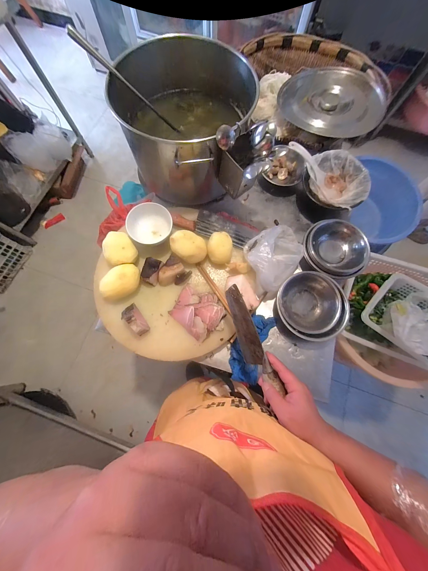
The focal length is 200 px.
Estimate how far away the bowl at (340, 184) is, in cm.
59.5
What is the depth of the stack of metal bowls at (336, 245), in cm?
53.8
